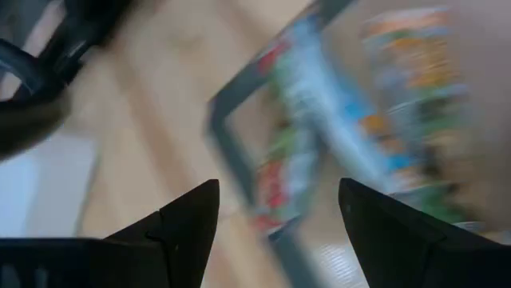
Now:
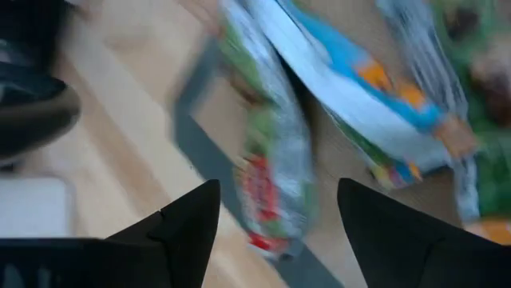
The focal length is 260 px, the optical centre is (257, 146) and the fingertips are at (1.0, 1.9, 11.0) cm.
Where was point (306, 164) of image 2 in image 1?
[313, 172]
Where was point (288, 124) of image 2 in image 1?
[305, 142]
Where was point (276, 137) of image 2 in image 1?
[294, 149]
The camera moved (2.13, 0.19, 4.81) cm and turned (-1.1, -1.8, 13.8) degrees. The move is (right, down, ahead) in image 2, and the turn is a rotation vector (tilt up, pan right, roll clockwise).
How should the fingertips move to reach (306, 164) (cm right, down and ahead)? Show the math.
Match in image 1: (313, 172)
Lens distortion: small
With the camera's turn undone = (313, 172) rotated by (1.1, 1.8, -13.8) degrees = (325, 152)
Shift in x = 325 - 306 = 19 px
Pixels from centre = 325 - 257 = 68 px
Depth = (focal length · move right - pixels from centre · move ahead) / shift = (260 · 2.13 - 68 · 4.81) / 19 = (553.8 - 327.08) / 19 = 226.72 / 19 = 11.9 cm
Right of the camera = (x - centre x) · depth / focal length = (306 - 257) · 11.9 / 260 = 2.2 cm
Down from the camera = (y - centre y) · depth / focal length = (164 - 146) · 11.9 / 260 = 0.8 cm
From the fingertips = (right, down, depth) - fingertips = (2.2, 0.8, 11.9) - (1.0, 1.9, 11.0) = (1.2, -1.1, 0.9) cm
Between the fingers? maybe
